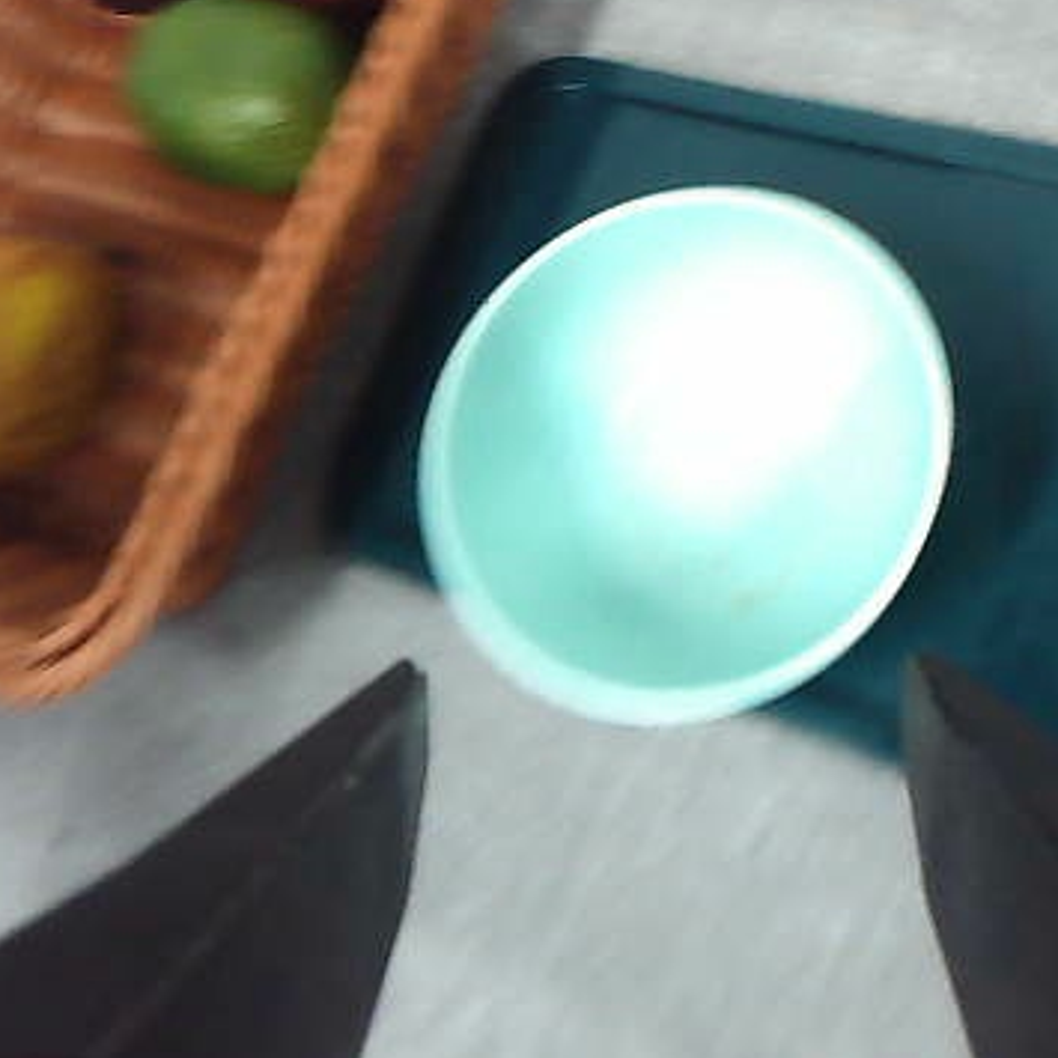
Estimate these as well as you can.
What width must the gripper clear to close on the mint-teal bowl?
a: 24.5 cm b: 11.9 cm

b: 11.9 cm

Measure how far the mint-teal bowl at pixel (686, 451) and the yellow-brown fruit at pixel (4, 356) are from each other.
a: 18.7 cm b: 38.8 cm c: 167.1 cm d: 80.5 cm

a: 18.7 cm

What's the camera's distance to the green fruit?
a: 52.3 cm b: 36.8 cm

b: 36.8 cm

